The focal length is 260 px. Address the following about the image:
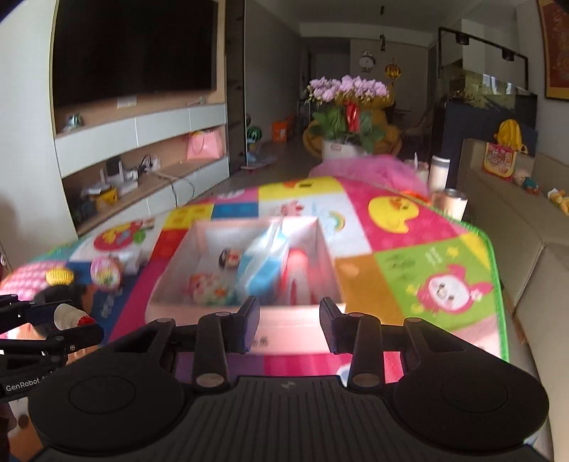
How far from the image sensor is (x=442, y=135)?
5.709 feet

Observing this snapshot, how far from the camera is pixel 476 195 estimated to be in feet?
4.582

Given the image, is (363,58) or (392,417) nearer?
(392,417)

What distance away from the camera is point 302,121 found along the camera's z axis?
5003 mm

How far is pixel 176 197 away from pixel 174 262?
63.61 inches

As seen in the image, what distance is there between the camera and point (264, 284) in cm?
28.2

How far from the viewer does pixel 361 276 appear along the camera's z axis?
0.401 m

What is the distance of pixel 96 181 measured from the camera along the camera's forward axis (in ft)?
4.395

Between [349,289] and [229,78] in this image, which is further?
[229,78]

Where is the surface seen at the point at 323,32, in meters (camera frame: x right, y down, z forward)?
(0.698, -4.149, 4.102)

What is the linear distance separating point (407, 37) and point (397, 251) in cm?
539.2

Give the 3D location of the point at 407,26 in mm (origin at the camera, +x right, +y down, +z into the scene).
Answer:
(2195, -3933, 3346)

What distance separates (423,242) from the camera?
45.1 cm

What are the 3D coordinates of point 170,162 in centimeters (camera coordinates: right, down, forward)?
(-99.6, -64.6, 202.4)

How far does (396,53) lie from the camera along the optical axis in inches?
154.53

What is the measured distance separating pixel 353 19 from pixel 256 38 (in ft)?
7.477

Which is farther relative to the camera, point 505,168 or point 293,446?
point 505,168

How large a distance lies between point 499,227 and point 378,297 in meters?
1.231

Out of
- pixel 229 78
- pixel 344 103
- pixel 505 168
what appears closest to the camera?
pixel 344 103

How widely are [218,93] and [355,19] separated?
143.53 inches

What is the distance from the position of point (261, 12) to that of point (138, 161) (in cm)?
287.2

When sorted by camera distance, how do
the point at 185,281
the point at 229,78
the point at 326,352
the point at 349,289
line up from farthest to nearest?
the point at 229,78 > the point at 349,289 > the point at 185,281 > the point at 326,352

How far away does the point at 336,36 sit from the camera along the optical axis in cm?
407.3
